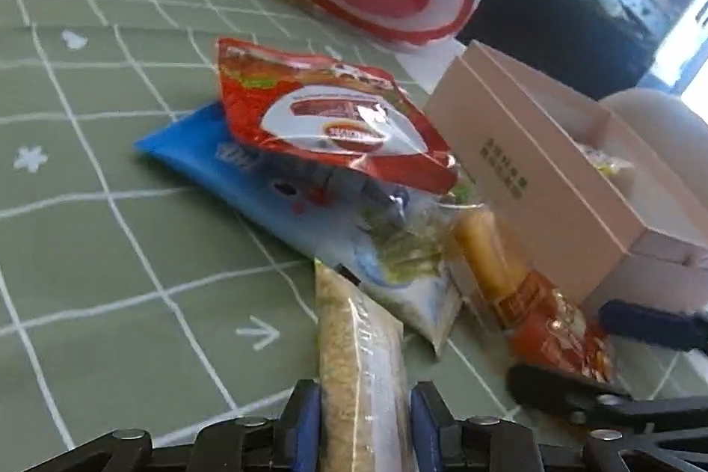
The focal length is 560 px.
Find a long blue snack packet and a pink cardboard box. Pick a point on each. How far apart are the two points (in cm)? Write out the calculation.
Long blue snack packet: at (377, 230), depth ~ 23.2 cm
Pink cardboard box: at (651, 246), depth ~ 27.4 cm
Gap in the image plane ~ 14.9 cm
Depth gap = 27.4 - 23.2 = 4.2 cm
Straight-line distance = sqrt(gap in the image plane**2 + depth gap**2) = sqrt(14.9**2 + 4.2**2) = 15.5 cm
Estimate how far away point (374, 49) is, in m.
0.46
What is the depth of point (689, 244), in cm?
29.3
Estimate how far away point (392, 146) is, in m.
0.22
